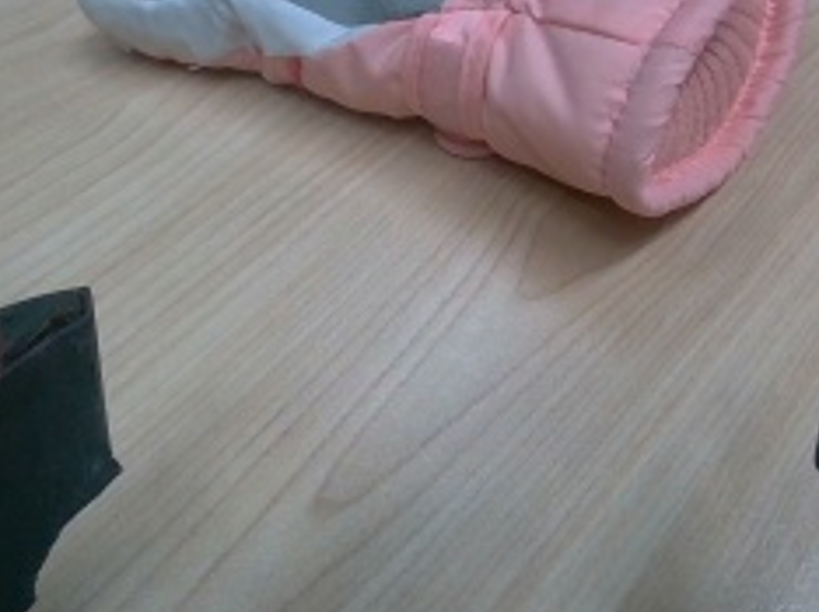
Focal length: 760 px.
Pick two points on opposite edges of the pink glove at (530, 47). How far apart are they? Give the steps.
Real size ≈ 17.6 cm
Edge pixels: (131, 47), (792, 47)
Size in pixels = 792 - 131 = 661 px
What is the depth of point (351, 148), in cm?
19.4
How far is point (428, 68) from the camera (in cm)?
17.4
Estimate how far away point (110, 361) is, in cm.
15.5
